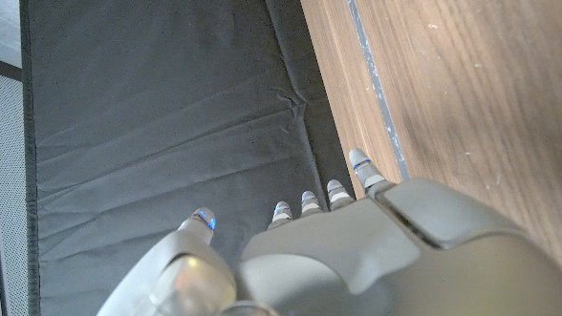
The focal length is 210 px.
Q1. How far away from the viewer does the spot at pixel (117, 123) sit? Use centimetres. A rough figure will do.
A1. about 58 cm

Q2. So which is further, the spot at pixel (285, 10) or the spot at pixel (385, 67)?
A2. the spot at pixel (285, 10)

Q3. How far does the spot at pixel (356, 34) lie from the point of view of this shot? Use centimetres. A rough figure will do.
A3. about 28 cm

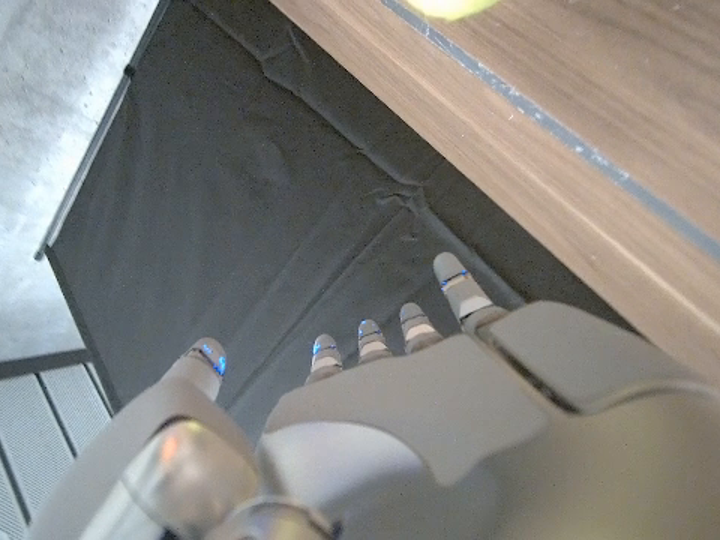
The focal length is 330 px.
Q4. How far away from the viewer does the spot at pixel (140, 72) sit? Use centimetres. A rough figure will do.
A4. about 80 cm

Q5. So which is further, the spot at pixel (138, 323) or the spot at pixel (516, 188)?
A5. the spot at pixel (138, 323)

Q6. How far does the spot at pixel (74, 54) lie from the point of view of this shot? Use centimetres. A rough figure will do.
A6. about 79 cm

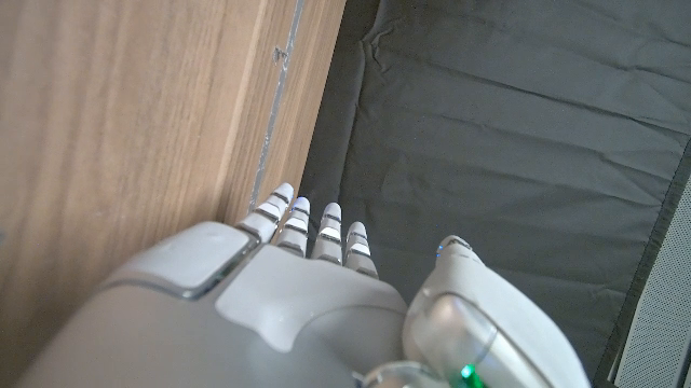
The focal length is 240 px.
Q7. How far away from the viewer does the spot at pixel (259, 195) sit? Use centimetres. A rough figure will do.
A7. about 29 cm

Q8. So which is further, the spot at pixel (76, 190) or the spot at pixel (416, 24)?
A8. the spot at pixel (416, 24)

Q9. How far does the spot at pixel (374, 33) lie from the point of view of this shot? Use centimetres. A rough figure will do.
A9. about 52 cm

